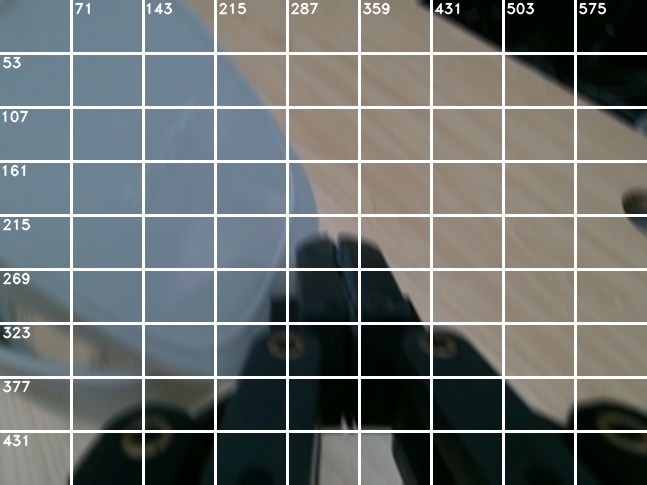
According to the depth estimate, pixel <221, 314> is 4.0 inches from the camera.
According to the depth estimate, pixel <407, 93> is 14.6 inches from the camera.
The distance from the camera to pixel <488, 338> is 9.3 inches.
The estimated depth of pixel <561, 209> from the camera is 12.0 inches.
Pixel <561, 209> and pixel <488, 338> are 4.9 inches apart.
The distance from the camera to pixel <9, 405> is 7.2 inches.
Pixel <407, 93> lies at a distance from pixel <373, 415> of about 13.2 inches.
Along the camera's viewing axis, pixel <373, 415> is 3.1 inches out.
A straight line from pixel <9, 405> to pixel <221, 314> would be 5.9 inches long.
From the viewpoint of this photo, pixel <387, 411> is 3.1 inches away.
